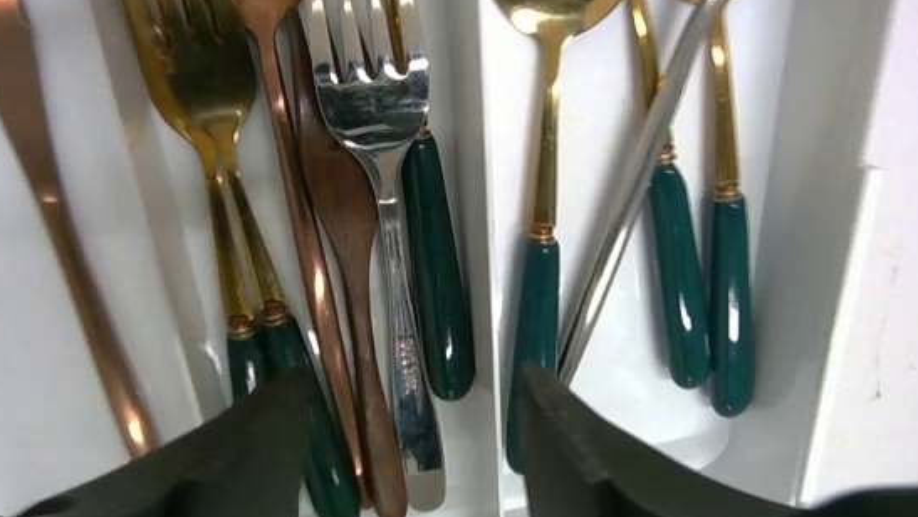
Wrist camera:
Tell me the sideways distance I'd have to cover to line up with the silver utensil near (375, 101). (in centimetres) Digits only. Use signs: + is right.
=> -0.9
Determine the left-right offset of the white three-compartment tray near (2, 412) from the fingertips. (in centimetres) Digits only. Use signs: + is right.
=> -12.0
Please estimate how far the silver utensil near (375, 101) lies ahead of the gripper tips along its pointing axis. (in centimetres) Digits only.
=> 5.8
